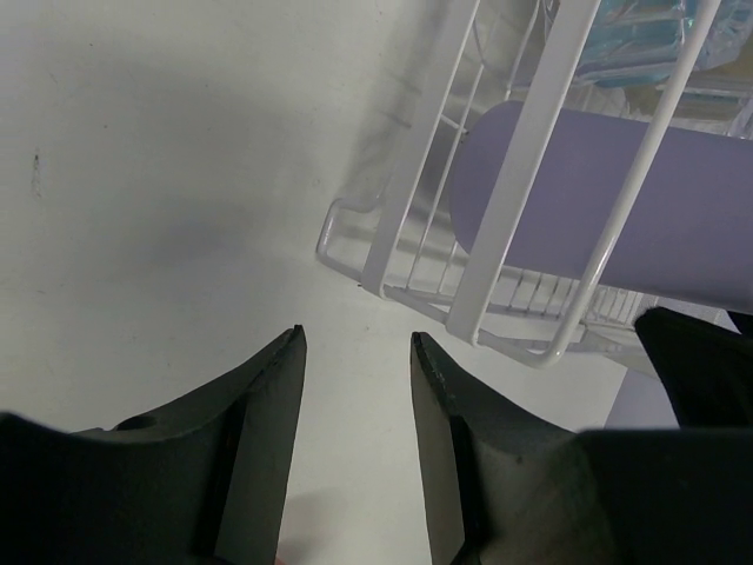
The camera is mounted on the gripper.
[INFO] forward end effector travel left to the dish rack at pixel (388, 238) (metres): 0.07
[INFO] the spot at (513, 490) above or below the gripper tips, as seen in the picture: below
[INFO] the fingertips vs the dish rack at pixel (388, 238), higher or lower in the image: lower
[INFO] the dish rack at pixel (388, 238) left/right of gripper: right
